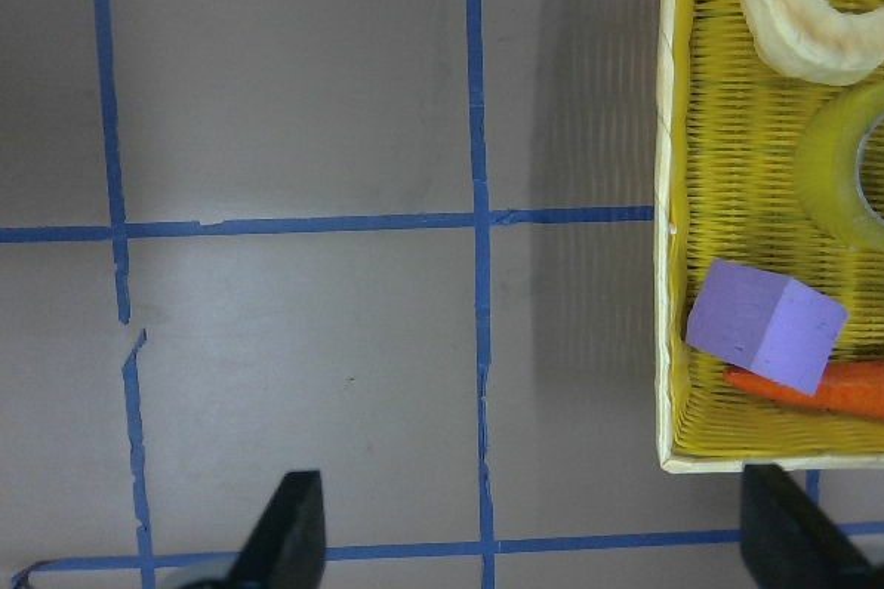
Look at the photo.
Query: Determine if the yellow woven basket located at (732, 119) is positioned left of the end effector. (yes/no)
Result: No.
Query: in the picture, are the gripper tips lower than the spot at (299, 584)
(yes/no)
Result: No.
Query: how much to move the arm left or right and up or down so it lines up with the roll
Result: Right by 20.2 centimetres and up by 8.2 centimetres.
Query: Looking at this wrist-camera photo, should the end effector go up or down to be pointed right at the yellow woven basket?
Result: Up.
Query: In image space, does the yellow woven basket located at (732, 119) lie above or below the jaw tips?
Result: Above.
